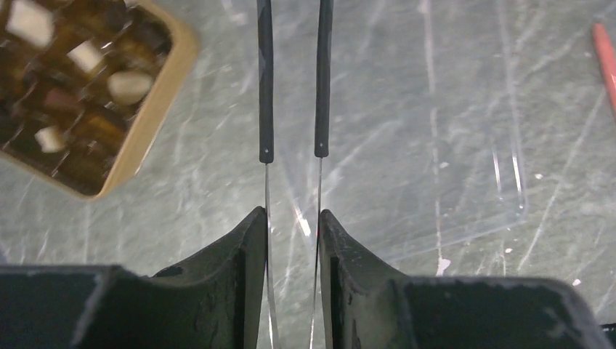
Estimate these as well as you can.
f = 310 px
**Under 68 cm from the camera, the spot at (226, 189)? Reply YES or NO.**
YES.

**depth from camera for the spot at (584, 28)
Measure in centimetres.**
31.0

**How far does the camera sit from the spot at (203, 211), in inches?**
13.9

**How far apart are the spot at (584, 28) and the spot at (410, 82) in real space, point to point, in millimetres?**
179

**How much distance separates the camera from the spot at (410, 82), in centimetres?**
32.0

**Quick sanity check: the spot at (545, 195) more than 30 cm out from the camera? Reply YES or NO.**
YES.

